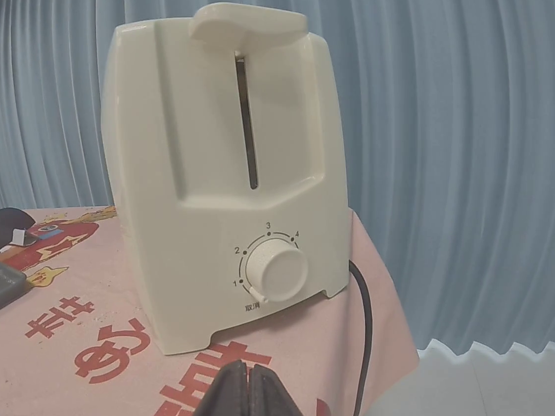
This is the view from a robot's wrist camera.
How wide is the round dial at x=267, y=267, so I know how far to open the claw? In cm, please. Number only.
3.2
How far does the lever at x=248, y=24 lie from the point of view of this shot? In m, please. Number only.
0.094
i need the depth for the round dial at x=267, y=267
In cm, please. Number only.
11.9
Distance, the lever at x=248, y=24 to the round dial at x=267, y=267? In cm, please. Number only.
11.1
